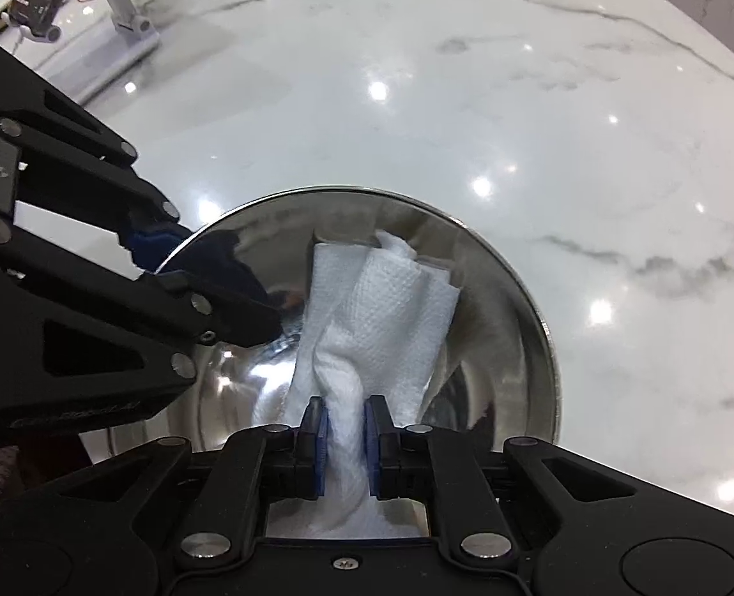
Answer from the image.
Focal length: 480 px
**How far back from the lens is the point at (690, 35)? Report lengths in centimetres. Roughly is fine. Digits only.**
38

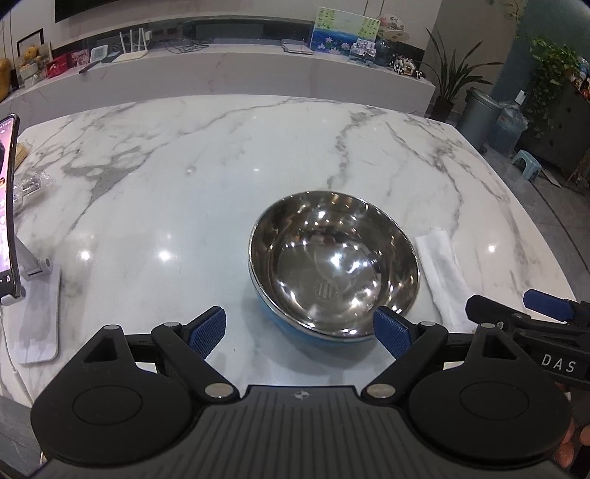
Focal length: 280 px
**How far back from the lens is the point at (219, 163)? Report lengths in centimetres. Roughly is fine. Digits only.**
34

